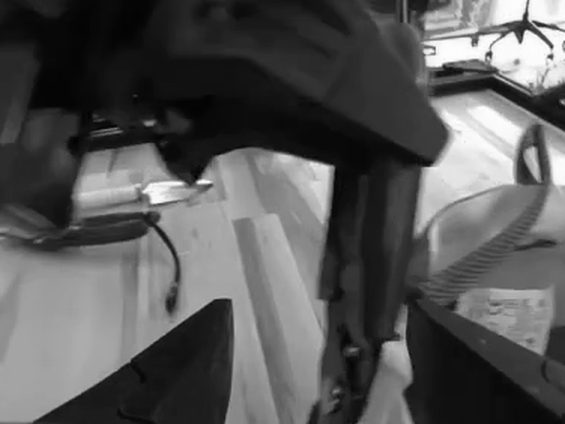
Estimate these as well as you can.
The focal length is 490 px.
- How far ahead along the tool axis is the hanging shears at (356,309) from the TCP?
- 1 inch
